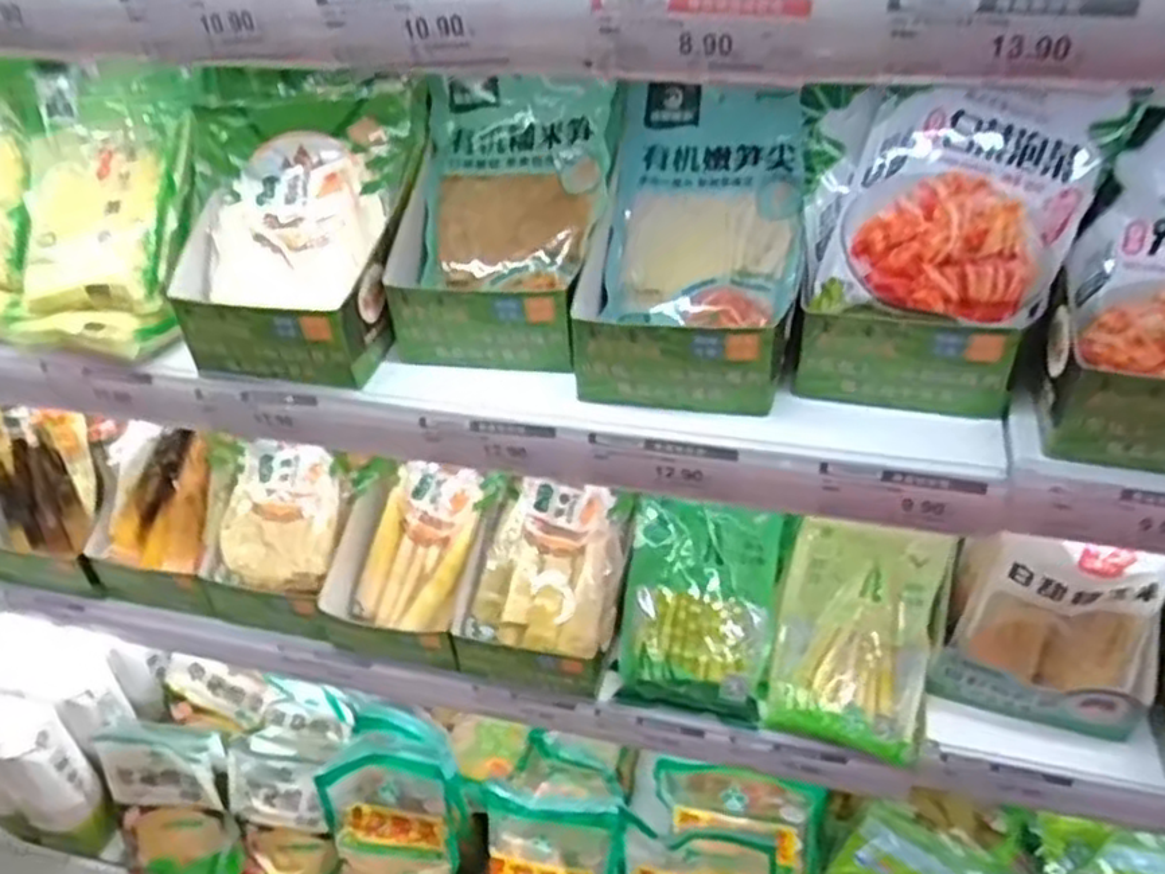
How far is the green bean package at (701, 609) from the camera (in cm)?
83.7
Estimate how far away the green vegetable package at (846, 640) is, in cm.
80.8
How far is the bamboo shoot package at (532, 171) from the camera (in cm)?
68.5
